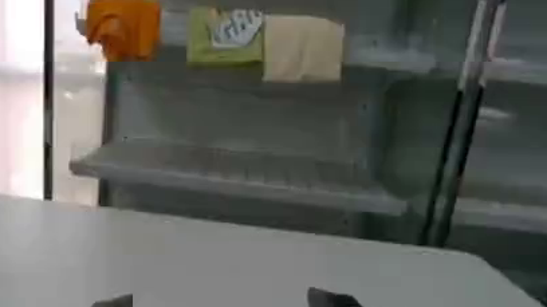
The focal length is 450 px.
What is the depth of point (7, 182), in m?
1.91
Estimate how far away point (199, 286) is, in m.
0.45
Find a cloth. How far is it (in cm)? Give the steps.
Position in the image: (305, 39)
Edges: (266, 48), (342, 51)
Apparent size = sqrt((342 - 266)^2 + (51 - 48)^2) = 76 px
True size: about 18.5 cm
Distance from the camera = focal length * true size / apparent size = 450 * 18.5 / 76 = 109.5 cm
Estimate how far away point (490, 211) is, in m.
1.18
